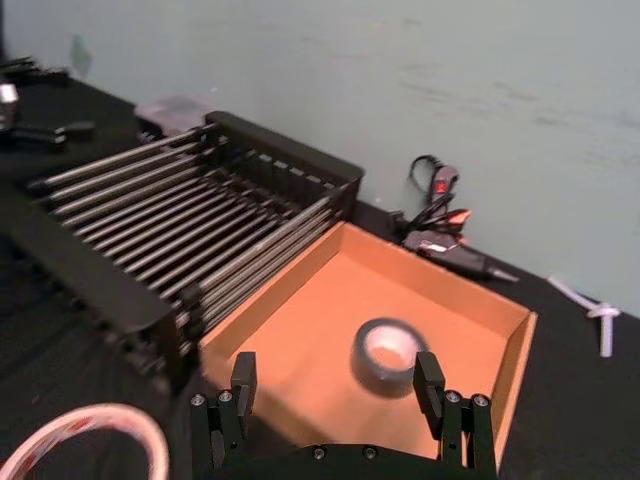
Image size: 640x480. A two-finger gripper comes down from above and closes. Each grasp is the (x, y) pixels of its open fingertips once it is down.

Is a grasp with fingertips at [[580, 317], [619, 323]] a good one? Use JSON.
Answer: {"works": true}

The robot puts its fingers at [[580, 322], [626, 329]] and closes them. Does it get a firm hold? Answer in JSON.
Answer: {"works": true}

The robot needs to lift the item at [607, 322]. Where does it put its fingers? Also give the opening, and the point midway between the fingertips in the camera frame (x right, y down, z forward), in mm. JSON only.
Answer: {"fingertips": [[566, 308], [632, 331]], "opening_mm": 62, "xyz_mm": [279, 74, 394]}

